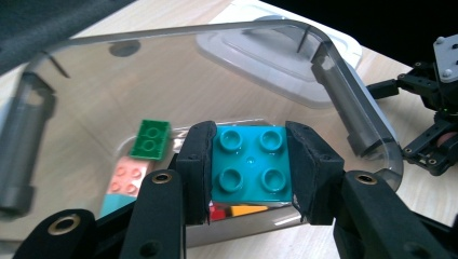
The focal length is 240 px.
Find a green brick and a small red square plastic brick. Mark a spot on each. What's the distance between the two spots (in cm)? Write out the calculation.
Green brick: pixel (150, 146), depth ≈ 25.5 cm
Small red square plastic brick: pixel (132, 168), depth ≈ 23.9 cm
Difference in the image plane ≈ 2.6 cm
Depth difference = 25.5 − 23.9 = 1.6 cm
Total distance = √(difference in the image plane² + depth difference²) = √(2.6² + 1.6²) = 3.1 cm
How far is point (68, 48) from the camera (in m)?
0.180
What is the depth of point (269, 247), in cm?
22.9
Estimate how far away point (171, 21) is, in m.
0.410
